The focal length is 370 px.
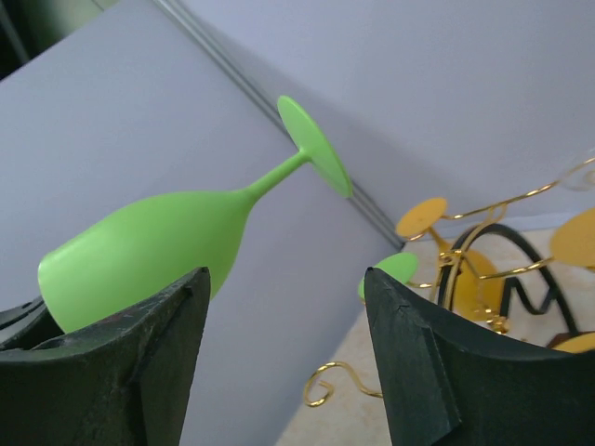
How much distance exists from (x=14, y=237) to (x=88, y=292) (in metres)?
0.66

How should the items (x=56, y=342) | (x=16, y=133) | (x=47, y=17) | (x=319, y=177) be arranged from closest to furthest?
(x=56, y=342) < (x=16, y=133) < (x=319, y=177) < (x=47, y=17)

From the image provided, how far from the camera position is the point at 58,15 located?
6.139 feet

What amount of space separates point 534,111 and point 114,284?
0.62m

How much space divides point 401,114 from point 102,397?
0.74 metres

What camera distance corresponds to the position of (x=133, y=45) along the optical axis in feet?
2.75

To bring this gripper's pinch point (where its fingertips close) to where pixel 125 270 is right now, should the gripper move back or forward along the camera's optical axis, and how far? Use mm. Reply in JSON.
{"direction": "forward", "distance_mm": 64}

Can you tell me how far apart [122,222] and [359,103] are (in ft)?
2.10

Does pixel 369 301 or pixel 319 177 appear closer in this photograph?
pixel 369 301

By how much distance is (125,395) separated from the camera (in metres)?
0.07

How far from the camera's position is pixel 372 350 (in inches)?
30.83

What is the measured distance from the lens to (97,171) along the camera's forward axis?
30.76 inches

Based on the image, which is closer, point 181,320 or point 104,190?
point 181,320

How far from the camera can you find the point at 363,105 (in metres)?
0.76

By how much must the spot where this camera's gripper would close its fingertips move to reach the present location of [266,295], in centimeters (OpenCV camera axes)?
(-7.3, 15.0, 75.0)

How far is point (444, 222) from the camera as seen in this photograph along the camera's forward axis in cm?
89.1

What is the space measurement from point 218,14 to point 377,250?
720 mm

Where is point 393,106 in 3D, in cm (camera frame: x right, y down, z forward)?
(18.9, -23.5, 71.2)

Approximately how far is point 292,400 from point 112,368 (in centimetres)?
91.9

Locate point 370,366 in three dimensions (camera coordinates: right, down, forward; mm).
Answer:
(151, 290, 749)

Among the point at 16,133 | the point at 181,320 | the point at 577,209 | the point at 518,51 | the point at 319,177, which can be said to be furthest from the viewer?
the point at 319,177

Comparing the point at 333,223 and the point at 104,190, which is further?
the point at 333,223

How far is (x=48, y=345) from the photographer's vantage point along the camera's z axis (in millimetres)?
77

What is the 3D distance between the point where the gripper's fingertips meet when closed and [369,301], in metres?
0.03

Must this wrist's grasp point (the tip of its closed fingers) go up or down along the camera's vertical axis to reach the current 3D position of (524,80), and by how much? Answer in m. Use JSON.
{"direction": "up", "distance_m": 0.232}

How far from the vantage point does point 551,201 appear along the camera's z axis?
0.65 m

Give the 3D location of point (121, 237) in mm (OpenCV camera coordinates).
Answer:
(-106, 7, 219)
